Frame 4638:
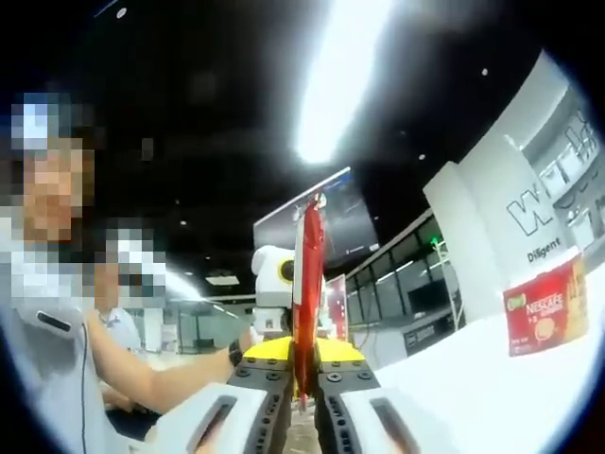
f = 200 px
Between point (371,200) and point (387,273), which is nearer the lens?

Point (371,200)

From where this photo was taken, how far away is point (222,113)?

1.5 m

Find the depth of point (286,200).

2.7 m

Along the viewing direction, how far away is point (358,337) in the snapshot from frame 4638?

2.5 m

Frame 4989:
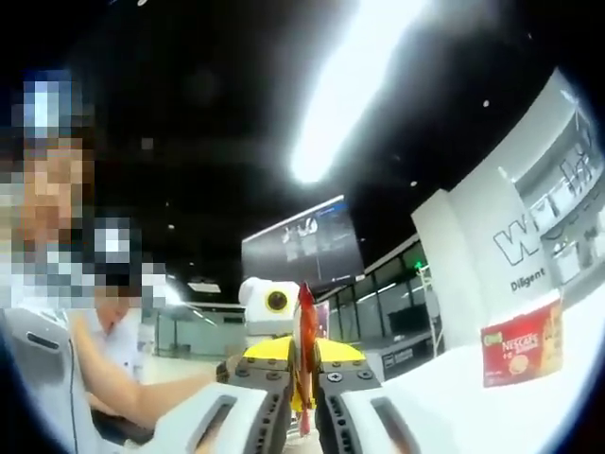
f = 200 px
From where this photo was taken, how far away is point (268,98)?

1.4 m

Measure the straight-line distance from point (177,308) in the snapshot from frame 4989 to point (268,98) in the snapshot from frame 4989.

5.3 m

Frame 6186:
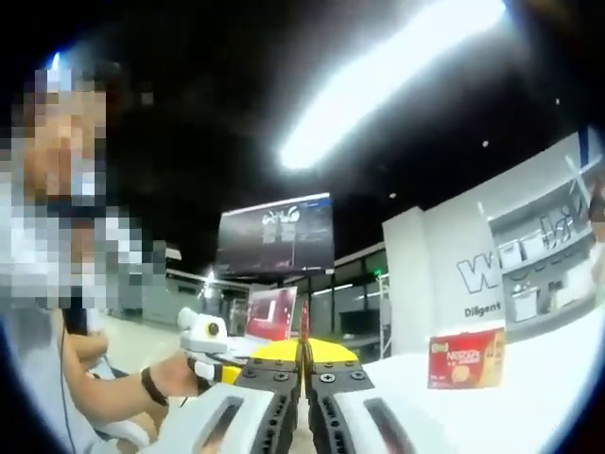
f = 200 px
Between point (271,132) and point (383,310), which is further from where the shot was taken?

Point (383,310)

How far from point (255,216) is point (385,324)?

2.2 m

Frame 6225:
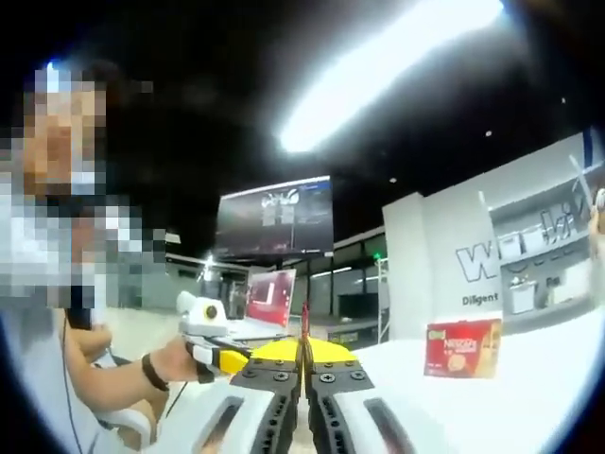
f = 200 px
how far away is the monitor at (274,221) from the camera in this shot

0.9 m

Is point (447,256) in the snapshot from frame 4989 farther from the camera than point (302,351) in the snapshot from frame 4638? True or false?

True

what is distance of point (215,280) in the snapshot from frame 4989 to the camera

4.4 m

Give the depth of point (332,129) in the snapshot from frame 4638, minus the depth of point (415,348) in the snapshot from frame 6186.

-0.5 m

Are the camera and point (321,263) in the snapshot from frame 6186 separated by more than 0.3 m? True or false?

True

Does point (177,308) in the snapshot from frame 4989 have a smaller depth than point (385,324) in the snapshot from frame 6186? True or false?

False

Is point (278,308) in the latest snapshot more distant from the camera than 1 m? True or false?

False

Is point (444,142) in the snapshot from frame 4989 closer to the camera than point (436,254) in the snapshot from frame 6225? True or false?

True

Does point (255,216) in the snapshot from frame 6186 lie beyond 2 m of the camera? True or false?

False

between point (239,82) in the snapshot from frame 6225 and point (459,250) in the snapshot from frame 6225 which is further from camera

Point (459,250) in the snapshot from frame 6225

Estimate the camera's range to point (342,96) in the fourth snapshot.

1.3 m

